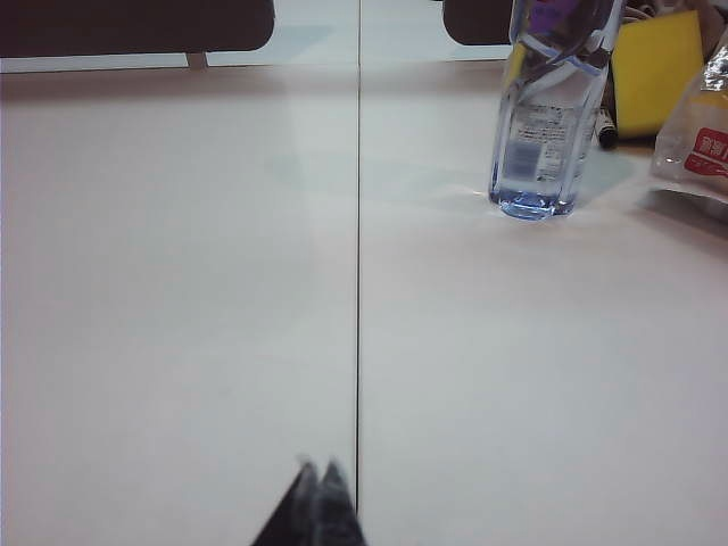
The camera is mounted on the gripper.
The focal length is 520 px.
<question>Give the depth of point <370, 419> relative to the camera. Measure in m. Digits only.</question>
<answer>0.241</answer>
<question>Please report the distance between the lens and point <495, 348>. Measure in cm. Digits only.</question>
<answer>27.5</answer>
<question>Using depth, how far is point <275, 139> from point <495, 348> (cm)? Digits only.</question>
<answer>31.5</answer>
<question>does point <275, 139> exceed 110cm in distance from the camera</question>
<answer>no</answer>
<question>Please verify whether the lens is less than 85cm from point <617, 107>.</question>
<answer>yes</answer>
